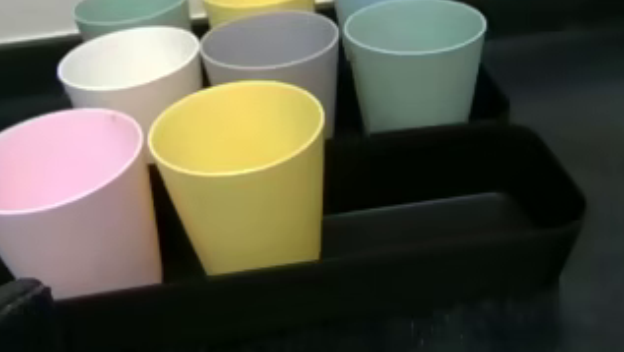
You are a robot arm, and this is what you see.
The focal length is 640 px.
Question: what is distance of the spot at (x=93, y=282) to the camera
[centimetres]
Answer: 27.2 centimetres

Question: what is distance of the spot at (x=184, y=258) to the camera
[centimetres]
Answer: 32.3 centimetres

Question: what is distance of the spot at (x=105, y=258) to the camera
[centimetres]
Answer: 26.8 centimetres

